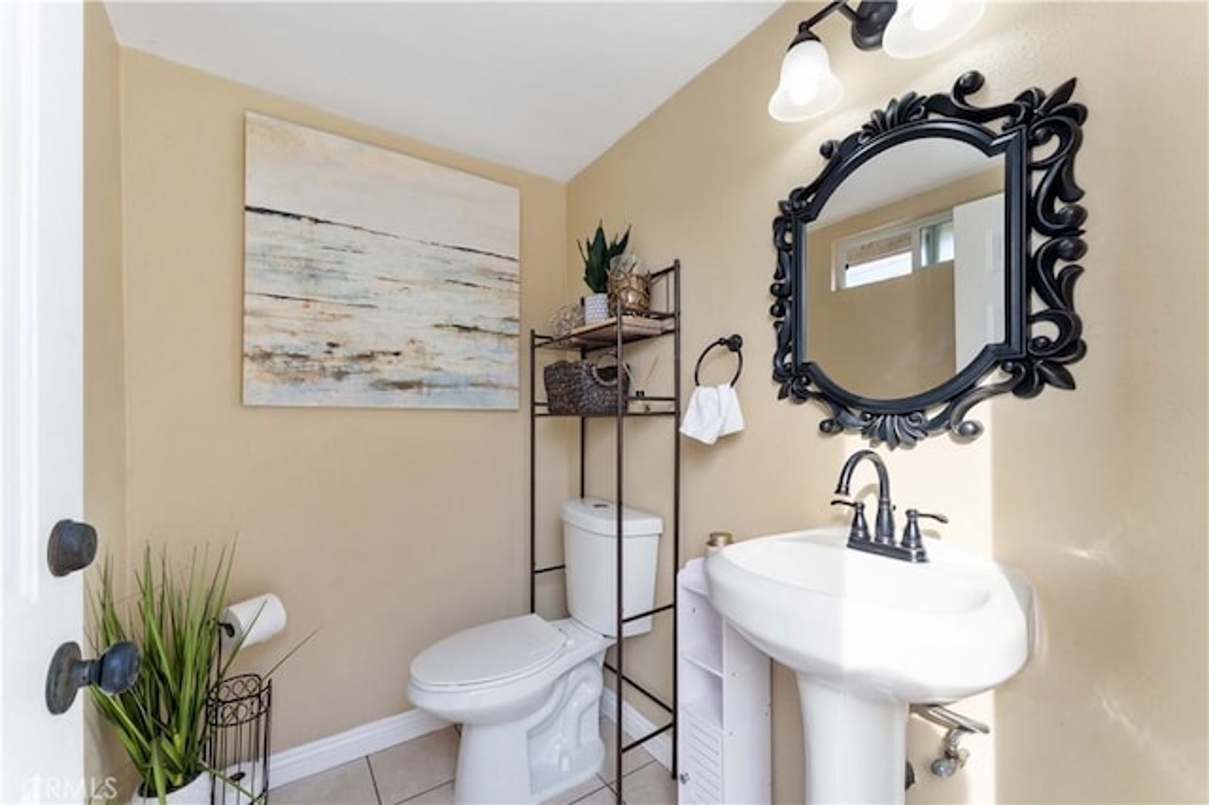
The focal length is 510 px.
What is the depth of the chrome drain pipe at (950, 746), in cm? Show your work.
Edges: (911, 708), (990, 731)
Real size ≈ 15.8 cm
Size in pixels = sqrt((990 - 911)^2 + (731 - 708)^2) = 82 px
Depth = focal length * real size / size in pixels = 510 * 15.8 / 82 = 98.3 cm
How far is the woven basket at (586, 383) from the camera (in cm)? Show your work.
Edges: (544, 390), (631, 385)
Real size ≈ 28.1 cm
Size in pixels = sqrt((631 - 544)^2 + (390 - 385)^2) = 87 px
Depth = focal length * real size / size in pixels = 510 * 28.1 / 87 = 164.7 cm
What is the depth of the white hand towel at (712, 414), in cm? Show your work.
Edges: (680, 427), (744, 427)
Real size ≈ 18.2 cm
Size in pixels = 744 - 680 = 64 px
Depth = focal length * real size / size in pixels = 510 * 18.2 / 64 = 145.0 cm
